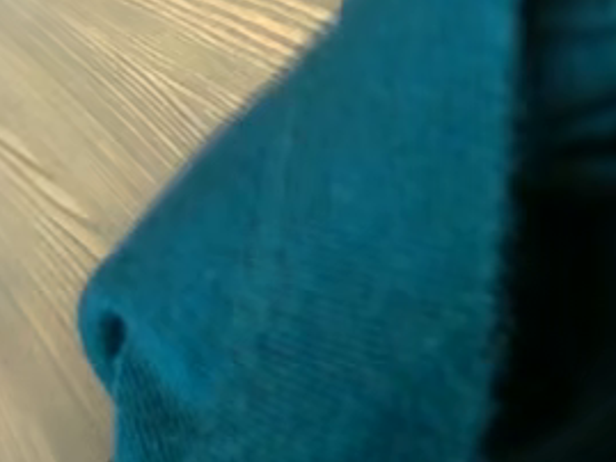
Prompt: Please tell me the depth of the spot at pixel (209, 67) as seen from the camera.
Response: The spot at pixel (209, 67) sits about 38.4 cm away.

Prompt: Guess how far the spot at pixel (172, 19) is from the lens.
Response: Depth: 41.3 cm.

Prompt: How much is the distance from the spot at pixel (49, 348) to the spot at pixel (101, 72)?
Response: About 17.4 cm, straight-line.

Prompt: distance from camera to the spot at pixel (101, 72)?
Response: 45.4 cm.

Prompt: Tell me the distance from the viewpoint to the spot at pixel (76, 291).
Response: Maybe 42.7 cm.

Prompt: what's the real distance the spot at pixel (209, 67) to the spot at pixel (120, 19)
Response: I get 10.4 cm.

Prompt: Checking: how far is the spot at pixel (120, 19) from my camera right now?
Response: It's roughly 45.0 cm from the lens.

